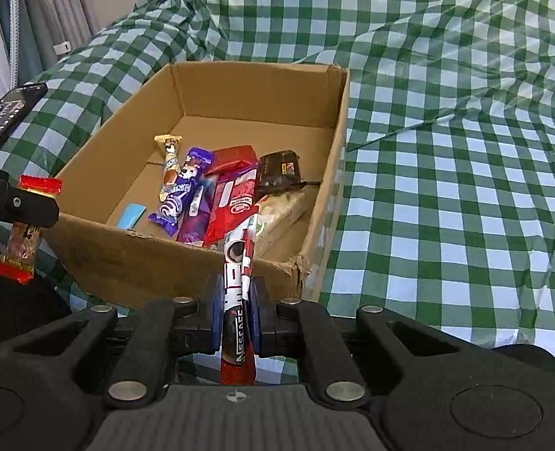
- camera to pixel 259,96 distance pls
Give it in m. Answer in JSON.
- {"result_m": 0.521}
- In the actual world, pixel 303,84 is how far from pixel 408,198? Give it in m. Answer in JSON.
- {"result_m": 0.211}
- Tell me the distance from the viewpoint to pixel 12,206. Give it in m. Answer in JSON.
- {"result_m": 0.155}
